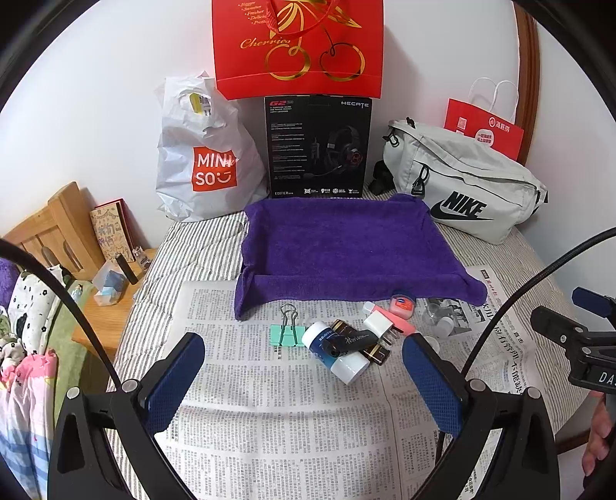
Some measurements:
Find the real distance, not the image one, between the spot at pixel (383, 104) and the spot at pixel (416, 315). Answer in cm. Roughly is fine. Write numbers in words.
Forty-eight centimetres.
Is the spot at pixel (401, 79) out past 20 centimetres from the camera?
Yes.
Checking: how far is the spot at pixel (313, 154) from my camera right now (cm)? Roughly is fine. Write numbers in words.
Forty-four centimetres.
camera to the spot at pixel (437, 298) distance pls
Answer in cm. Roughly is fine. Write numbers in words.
Thirty-two centimetres.
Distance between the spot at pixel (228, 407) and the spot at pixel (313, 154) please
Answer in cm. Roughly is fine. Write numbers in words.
Forty-six centimetres.
